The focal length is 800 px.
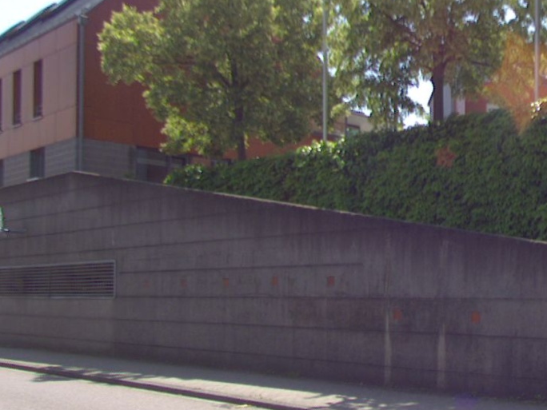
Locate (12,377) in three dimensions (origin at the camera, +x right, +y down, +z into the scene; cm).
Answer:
(-503, 337, 1712)

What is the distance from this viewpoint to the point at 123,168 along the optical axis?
87.5ft

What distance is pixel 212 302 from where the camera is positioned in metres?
15.4

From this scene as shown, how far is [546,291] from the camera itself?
9.37 m

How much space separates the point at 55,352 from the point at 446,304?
505 inches

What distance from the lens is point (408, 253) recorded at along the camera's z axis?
11.4 metres

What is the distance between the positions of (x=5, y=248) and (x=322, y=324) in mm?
13611

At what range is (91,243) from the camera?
19.6 metres

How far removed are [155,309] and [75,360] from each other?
3.53 m

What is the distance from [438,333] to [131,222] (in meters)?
9.13

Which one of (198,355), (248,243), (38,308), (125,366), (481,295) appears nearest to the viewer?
(481,295)

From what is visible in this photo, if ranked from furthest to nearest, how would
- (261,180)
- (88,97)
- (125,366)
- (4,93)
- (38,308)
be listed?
1. (4,93)
2. (88,97)
3. (38,308)
4. (261,180)
5. (125,366)

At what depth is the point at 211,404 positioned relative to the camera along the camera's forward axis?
38.1ft

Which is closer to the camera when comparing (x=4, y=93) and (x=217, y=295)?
(x=217, y=295)

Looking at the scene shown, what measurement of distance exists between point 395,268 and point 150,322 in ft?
23.6

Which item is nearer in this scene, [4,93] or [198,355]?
[198,355]

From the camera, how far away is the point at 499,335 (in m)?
9.90

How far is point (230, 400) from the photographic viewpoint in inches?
460

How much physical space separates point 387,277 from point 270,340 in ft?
9.87

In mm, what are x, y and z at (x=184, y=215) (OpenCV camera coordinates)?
(-1655, 214, 16375)

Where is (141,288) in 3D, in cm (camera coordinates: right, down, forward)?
(-267, 174, 1773)

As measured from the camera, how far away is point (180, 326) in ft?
53.4

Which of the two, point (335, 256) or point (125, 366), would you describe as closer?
point (335, 256)
